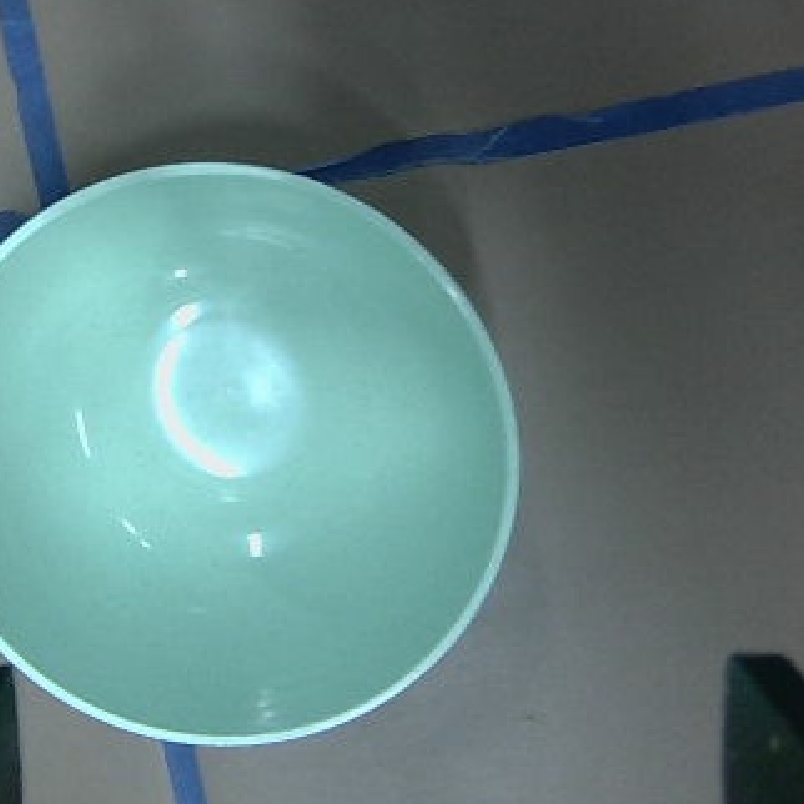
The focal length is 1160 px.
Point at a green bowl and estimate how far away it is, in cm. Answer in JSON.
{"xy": [220, 428], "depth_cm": 32.7}
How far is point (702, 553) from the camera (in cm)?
33.7
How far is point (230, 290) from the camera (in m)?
0.320
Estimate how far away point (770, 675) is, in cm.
13.6
